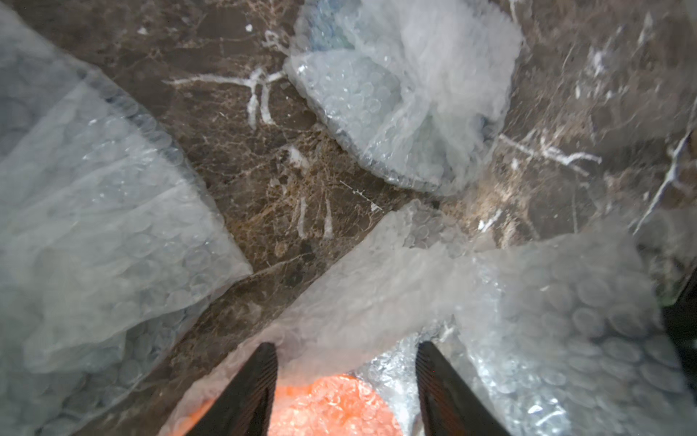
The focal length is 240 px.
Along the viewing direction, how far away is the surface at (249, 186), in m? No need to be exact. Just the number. 0.14
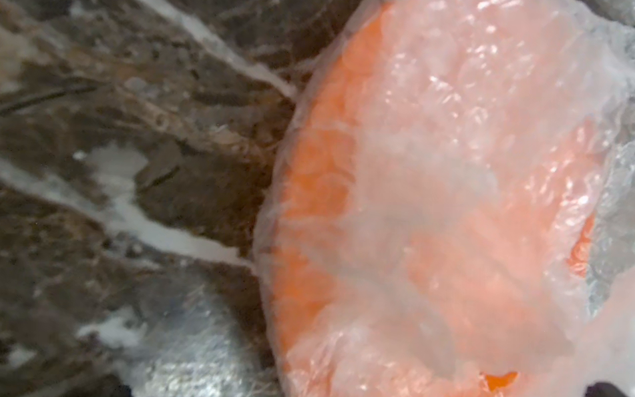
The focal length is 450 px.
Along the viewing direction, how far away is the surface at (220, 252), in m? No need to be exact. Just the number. 0.11
